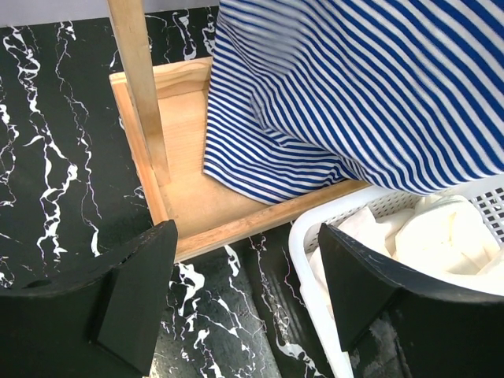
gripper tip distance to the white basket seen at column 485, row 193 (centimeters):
42.3
